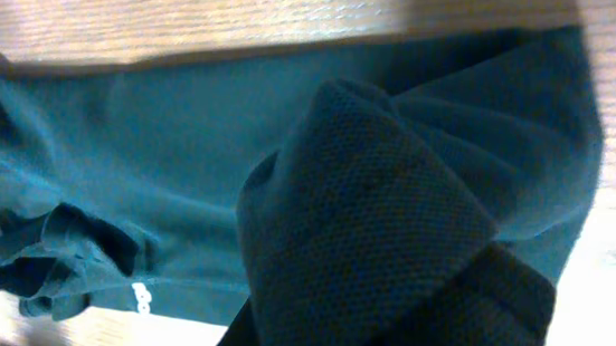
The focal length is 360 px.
The camera is separated from the spot at (63, 276) by 24.2 centimetres.
From the lens, the spot at (186, 338) is about 27.7 centimetres away.
Between the spot at (131, 174) and the spot at (487, 79), the one that comes first in depth is the spot at (487, 79).
The image puts the spot at (400, 47) at a depth of 15.5 centimetres.
Taking depth into account, the spot at (186, 338) and the spot at (400, 47) are 25.6 centimetres apart.
